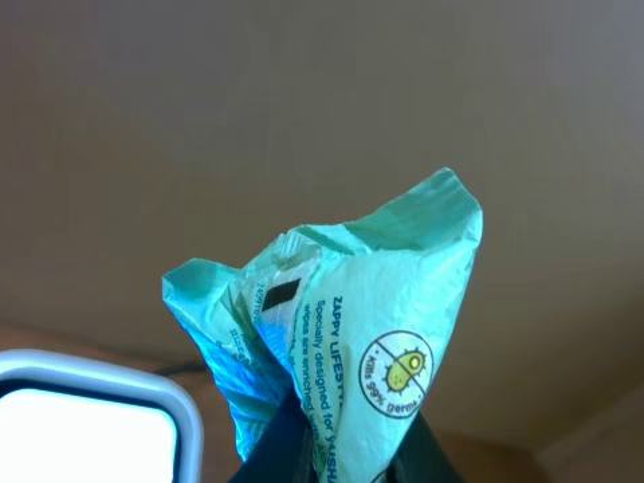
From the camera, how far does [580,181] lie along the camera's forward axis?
297 mm

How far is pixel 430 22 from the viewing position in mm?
197

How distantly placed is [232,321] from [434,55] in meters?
0.174

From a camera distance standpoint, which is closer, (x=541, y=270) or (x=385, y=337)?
(x=385, y=337)

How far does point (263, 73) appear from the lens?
19.3cm

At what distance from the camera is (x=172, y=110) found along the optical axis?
0.636 feet

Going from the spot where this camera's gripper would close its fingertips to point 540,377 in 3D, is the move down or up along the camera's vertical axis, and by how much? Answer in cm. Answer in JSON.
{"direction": "down", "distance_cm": 12.7}

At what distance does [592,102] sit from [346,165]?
0.520 ft

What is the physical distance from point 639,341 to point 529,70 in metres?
0.464

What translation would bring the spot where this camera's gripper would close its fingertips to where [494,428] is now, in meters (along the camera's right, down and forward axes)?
(0.220, 0.211, 0.460)

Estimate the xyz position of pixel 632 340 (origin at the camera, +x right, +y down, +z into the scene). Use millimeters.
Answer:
(383, 122, 508)

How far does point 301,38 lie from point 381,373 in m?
0.164

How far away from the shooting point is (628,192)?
321 mm

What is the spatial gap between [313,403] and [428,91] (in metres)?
0.190

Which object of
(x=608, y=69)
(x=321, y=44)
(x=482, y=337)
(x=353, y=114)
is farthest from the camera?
(x=482, y=337)

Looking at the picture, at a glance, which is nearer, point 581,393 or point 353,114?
point 353,114

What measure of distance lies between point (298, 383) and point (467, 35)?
0.197 metres

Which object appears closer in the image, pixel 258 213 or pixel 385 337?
pixel 385 337

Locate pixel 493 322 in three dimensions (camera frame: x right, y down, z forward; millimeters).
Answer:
(157, 74, 389)

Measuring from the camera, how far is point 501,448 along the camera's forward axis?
0.625 m

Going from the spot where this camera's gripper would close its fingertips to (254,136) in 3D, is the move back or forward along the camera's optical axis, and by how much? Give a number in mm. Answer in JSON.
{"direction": "forward", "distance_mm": 117}

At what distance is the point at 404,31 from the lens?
19.7 cm

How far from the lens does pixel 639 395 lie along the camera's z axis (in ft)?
2.038

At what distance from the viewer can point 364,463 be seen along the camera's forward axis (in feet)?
0.214

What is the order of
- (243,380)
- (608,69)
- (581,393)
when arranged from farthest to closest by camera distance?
(581,393) → (608,69) → (243,380)

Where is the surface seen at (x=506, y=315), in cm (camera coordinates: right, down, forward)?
(16.9, 6.8, 38.8)

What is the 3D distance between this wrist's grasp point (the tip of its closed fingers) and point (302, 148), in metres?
0.152
